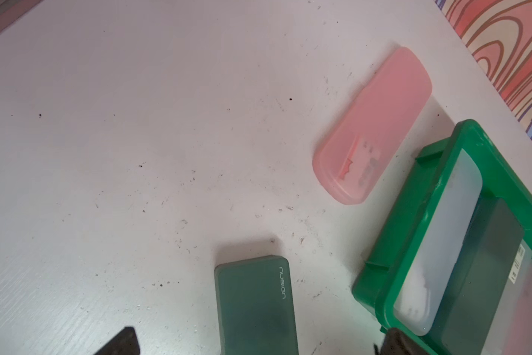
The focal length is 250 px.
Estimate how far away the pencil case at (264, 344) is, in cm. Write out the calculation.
True span ~ 7.2 cm
Opposite edges: (220, 349), (297, 341)
Apparent span = sqrt((297 - 220)**2 + (349 - 341)**2) = 77 px
Distance from the camera = focal length * true span / apparent span = 250 * 7.2 / 77 = 23.4 cm
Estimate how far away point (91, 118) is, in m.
0.212
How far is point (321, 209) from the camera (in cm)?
28.3
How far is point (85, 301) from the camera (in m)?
0.200
